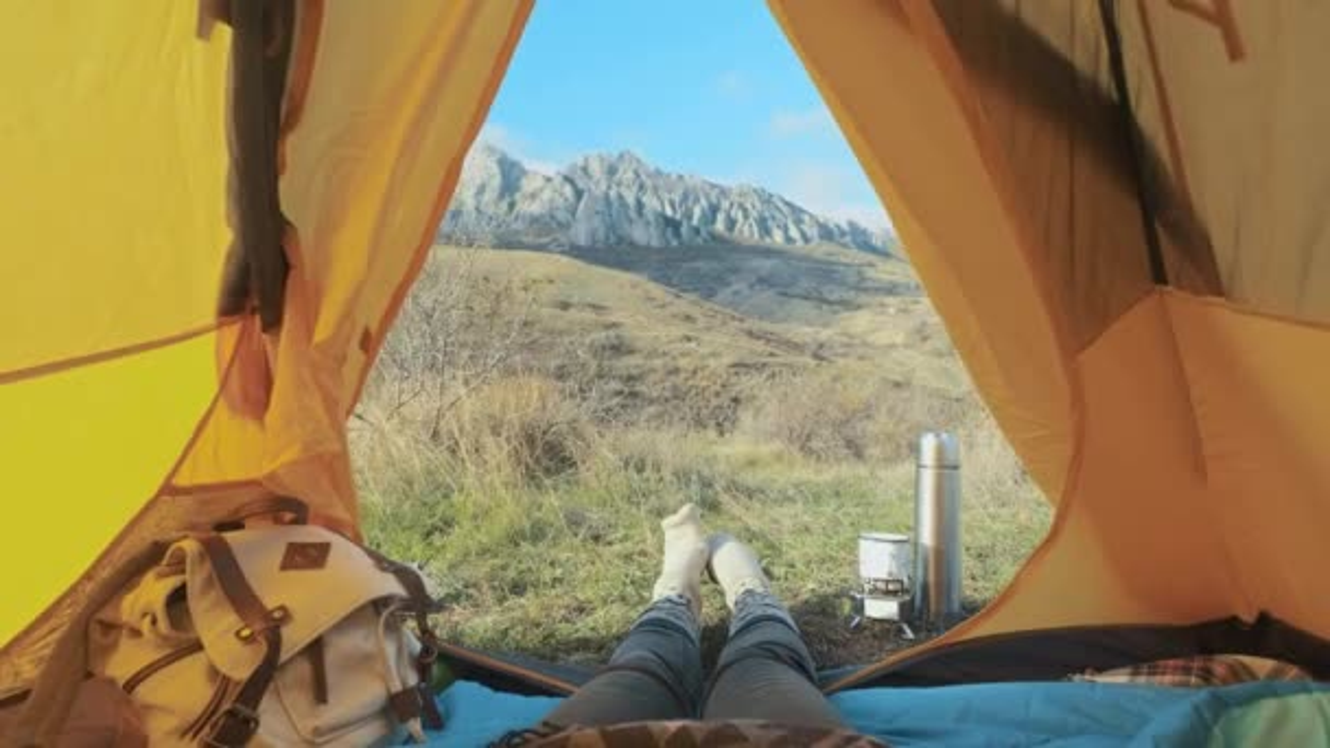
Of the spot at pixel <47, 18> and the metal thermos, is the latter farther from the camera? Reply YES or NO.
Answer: YES
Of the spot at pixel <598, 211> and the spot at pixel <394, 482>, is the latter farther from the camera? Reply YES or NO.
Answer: NO
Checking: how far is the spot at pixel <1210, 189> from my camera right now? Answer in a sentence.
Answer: Looking through the camera, the spot at pixel <1210, 189> is about 1.76 meters away.
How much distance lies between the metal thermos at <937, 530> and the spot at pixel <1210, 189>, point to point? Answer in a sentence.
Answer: The vector from the metal thermos at <937, 530> to the spot at pixel <1210, 189> has a length of 0.71 meters.
